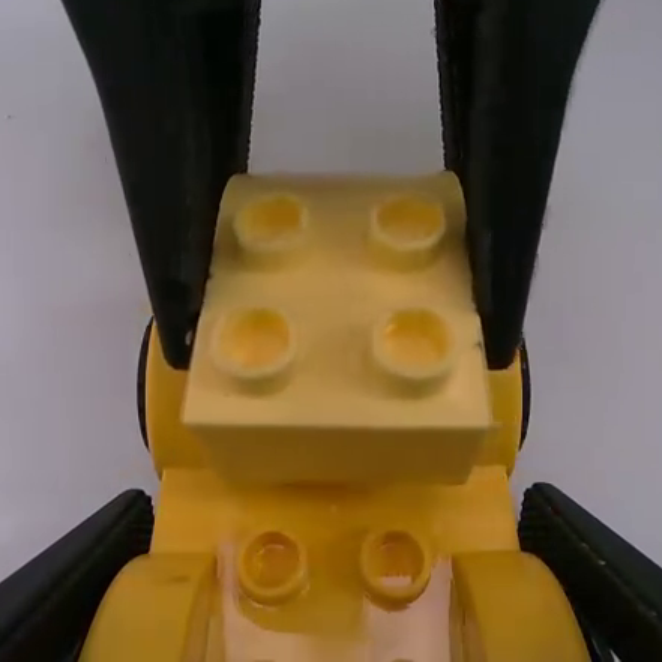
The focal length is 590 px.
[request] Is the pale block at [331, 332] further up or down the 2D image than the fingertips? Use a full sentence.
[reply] The pale block at [331, 332] is further up in the 2D image.
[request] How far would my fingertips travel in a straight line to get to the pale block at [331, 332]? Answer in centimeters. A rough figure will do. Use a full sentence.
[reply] The pale block at [331, 332] is located 4 cm from the end effector's fingertips.
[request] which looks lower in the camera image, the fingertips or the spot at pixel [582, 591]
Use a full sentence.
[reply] The spot at pixel [582, 591] is lower in the camera image.
